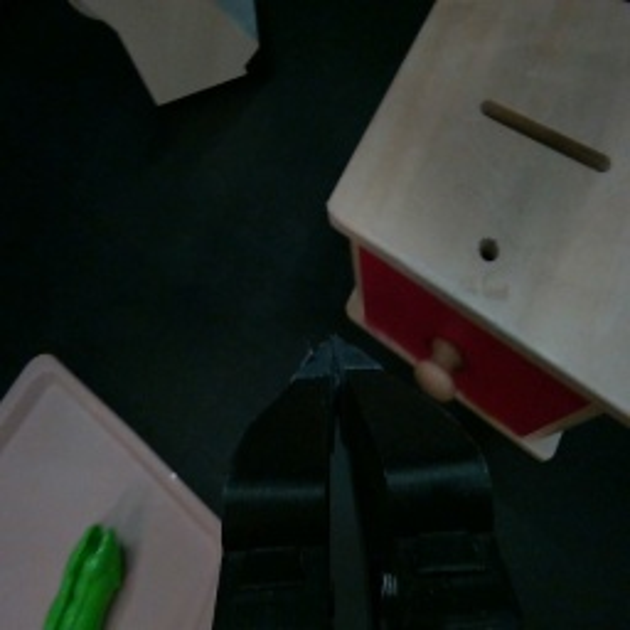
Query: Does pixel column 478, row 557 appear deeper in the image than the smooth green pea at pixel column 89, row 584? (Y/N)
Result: N
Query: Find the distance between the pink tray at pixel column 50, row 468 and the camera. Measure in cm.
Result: 28.4
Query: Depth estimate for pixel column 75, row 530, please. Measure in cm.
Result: 26.7
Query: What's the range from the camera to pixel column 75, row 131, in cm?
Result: 39.0
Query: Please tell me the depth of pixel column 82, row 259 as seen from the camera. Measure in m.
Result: 0.339
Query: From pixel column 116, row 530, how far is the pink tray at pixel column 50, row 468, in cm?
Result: 6.9
